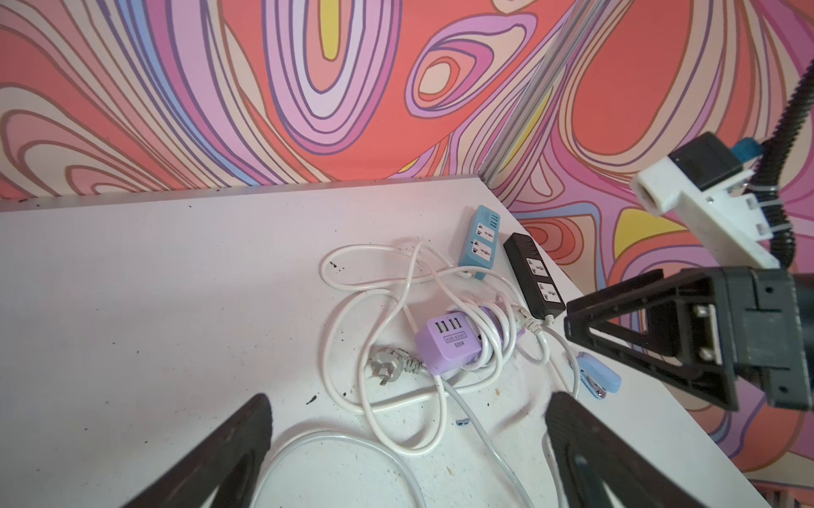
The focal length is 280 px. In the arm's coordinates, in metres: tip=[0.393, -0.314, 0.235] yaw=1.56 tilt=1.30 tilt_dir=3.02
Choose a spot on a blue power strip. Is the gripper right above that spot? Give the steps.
Blue power strip: at (479, 252)
Where the gripper would land: (313, 504)
Gap right in the image: about 0.202 m
Gap up in the image: about 0.317 m
Image right, in the arm's axes = (cos(yaw), sin(yaw)) = (cos(1.56), sin(1.56)) = (0.011, 1.000)
Image up, in the arm's axes = (-sin(yaw), cos(yaw)) = (-1.000, 0.011)
Move = gap right * image right + gap up * image up = 0.202 * (0.011, 1.000) + 0.317 * (-1.000, 0.011) = (-0.315, 0.205) m
New position = tip + move = (0.393, -0.314) + (-0.315, 0.205) = (0.078, -0.109) m
Length of the move = sqrt((-0.315)^2 + 0.205^2) = 0.376 m
Lined up (within 0.02 m)? 0.376 >= 0.02, so no
